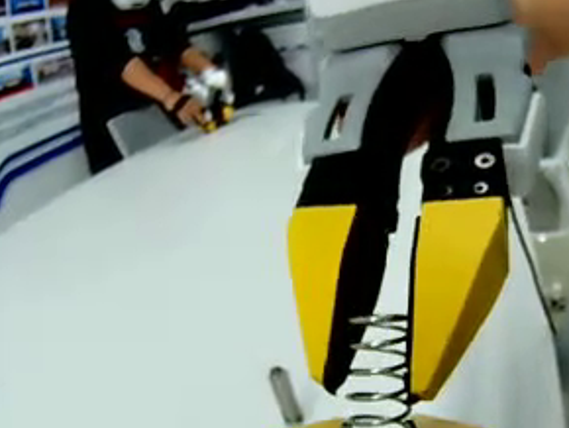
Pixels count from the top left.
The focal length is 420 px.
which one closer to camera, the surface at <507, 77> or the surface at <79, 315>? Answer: the surface at <507, 77>
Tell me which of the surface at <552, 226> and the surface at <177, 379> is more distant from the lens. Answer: the surface at <552, 226>
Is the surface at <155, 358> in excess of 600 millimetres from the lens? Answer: no
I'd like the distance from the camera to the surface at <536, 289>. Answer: 377 millimetres
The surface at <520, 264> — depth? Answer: 426 millimetres
